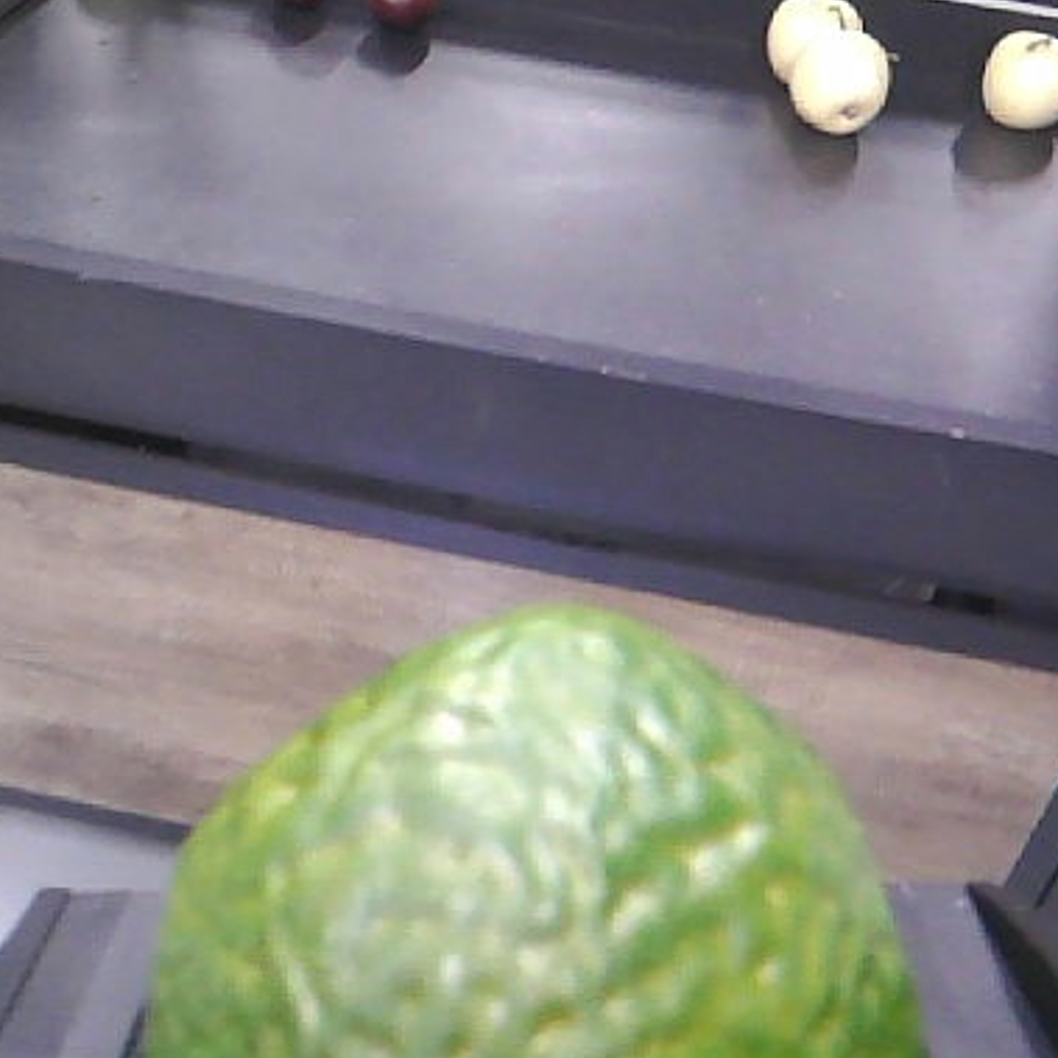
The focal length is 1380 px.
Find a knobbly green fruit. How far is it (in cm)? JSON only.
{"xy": [531, 1042], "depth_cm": 8.1}
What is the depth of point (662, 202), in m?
1.094
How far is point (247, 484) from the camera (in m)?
1.009
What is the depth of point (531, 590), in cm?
97.0
